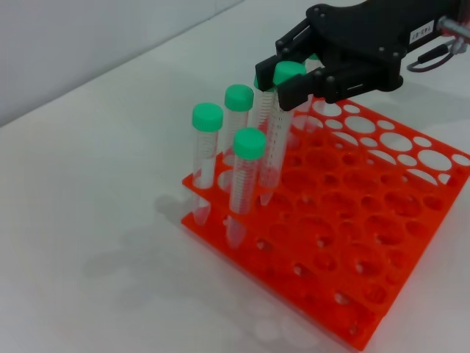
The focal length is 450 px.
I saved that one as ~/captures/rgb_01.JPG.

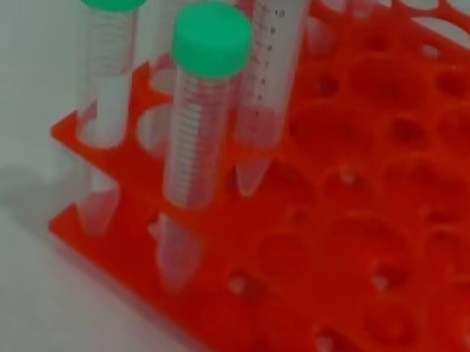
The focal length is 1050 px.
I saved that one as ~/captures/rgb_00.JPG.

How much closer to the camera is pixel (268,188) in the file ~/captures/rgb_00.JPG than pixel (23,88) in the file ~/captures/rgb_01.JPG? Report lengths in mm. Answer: 100
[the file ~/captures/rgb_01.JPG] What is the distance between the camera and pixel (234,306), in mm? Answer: 322
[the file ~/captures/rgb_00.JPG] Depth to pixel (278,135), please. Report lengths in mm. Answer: 348
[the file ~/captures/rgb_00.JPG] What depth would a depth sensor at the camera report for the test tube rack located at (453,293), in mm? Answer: 333
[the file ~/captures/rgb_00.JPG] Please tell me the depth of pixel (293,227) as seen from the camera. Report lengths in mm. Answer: 327
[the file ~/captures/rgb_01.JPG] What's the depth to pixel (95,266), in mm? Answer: 334
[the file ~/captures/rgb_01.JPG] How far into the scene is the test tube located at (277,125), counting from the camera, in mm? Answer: 321
